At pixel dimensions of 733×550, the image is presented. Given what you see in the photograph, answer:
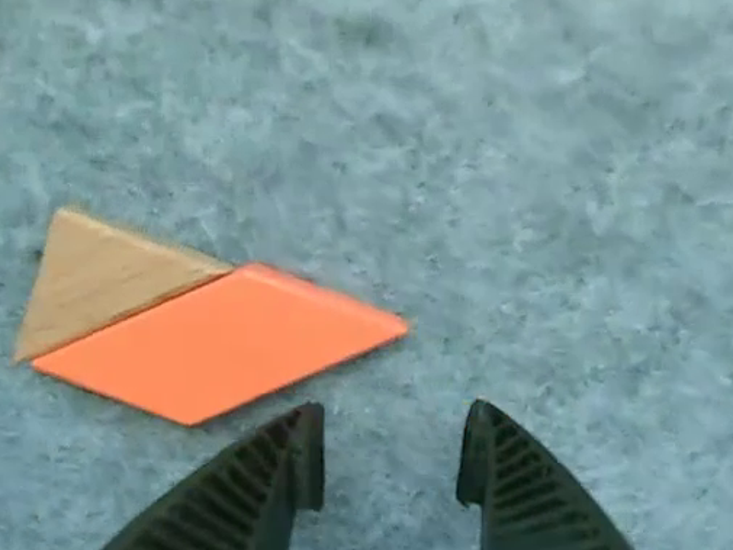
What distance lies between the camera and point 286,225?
0.134m

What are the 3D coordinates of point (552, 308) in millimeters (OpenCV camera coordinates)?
(39, 7, 139)

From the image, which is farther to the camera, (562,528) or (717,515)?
(717,515)

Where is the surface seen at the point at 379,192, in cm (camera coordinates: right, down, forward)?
(0.3, -1.7, 13.3)

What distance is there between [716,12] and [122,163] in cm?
11.8

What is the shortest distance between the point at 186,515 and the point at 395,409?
60mm

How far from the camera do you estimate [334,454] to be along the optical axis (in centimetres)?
14.4

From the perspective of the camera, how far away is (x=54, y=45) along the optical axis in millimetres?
127

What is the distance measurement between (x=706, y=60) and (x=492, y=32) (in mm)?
42

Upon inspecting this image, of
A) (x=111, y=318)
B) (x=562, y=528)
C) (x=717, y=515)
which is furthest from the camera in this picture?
(x=717, y=515)

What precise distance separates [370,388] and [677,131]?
3.19 inches

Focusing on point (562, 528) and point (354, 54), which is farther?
point (354, 54)

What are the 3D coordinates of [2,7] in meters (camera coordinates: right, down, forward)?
(-0.068, -0.050, 0.125)

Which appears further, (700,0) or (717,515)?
(717,515)

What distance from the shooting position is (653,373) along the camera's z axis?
142mm

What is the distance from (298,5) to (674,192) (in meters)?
0.083

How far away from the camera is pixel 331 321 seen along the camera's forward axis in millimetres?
128

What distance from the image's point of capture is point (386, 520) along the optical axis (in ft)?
0.481

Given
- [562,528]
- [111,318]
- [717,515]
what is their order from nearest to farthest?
1. [562,528]
2. [111,318]
3. [717,515]

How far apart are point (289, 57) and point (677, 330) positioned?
0.321 feet

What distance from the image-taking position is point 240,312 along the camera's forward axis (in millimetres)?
127

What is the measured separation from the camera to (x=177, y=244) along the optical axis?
5.16 inches

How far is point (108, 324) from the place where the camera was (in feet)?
0.419
